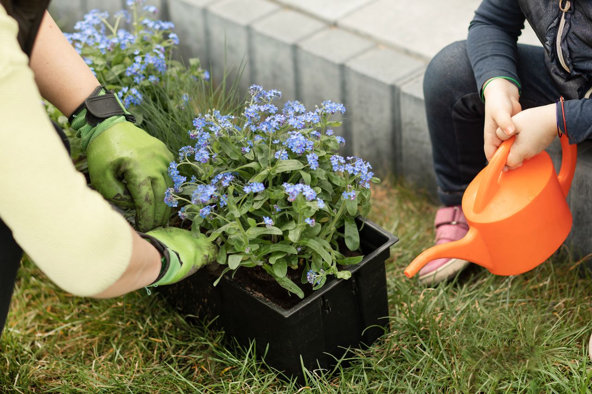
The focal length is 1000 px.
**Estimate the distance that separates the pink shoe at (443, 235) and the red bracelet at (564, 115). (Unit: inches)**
about 13.5 in

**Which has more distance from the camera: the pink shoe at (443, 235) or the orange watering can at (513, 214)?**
the pink shoe

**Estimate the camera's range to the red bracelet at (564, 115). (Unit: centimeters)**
about 124.1 cm

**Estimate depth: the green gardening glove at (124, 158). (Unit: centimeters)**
about 124.9 cm

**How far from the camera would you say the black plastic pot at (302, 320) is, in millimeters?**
about 1238 mm

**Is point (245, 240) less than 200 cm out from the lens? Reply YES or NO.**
YES

